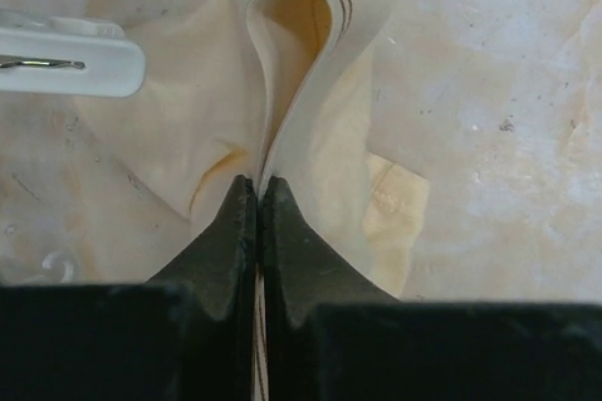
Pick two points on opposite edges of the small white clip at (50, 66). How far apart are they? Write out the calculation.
Actual size ≈ 1.7 cm
Edge pixels: (49, 92), (54, 18)
Apparent size = √((54 − 49)² + (92 − 18)²) = 74 px
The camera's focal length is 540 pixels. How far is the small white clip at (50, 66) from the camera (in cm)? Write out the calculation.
Depth = focal length × actual size / apparent size = 540 × 1.7 / 74 = 12.4 cm
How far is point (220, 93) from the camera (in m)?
0.20
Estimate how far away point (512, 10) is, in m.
0.19
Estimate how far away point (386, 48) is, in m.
0.20
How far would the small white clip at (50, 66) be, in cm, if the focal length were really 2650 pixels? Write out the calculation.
Depth = focal length × actual size / apparent size = 2650 × 1.7 / 74 = 60.9 cm
